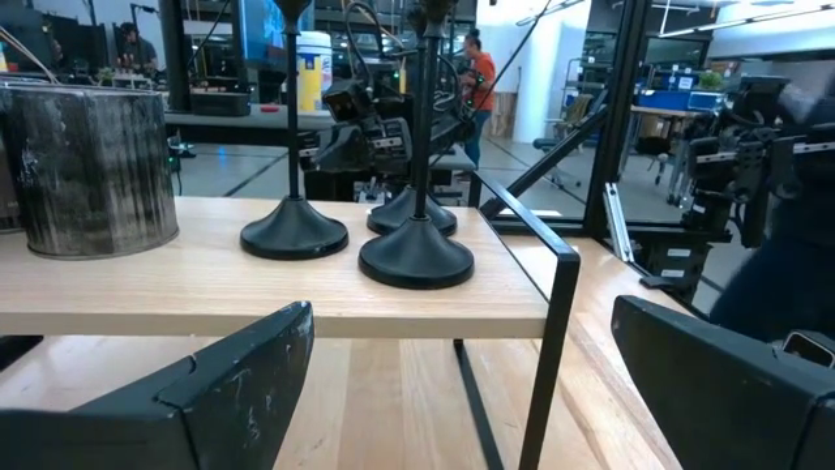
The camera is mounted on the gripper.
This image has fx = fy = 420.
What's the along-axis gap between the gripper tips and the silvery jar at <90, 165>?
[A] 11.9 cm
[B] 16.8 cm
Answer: [A]
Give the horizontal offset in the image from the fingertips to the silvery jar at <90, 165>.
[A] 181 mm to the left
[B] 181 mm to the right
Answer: [A]
